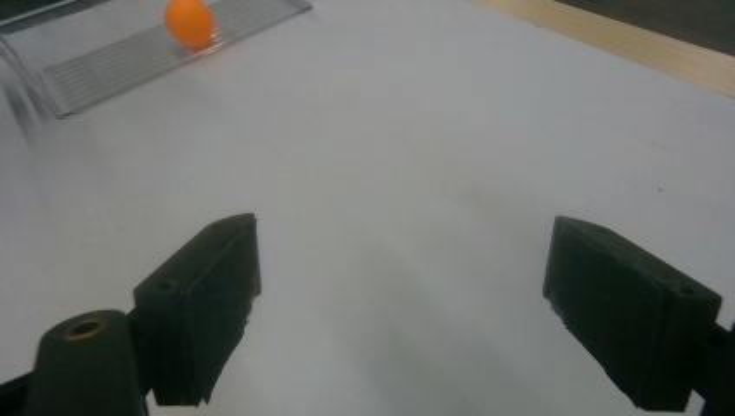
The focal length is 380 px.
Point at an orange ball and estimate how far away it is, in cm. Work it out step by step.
Pixel: (189, 21)
Edge pixels: (167, 27), (215, 27)
Apparent size = 215 - 167 = 48 px
True size ≈ 4.0 cm
Distance = focal length × true size / apparent size = 380 × 4.0 / 48 = 31.7 cm
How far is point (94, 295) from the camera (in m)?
0.200
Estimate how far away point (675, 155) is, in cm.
23.2
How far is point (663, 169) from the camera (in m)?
0.226
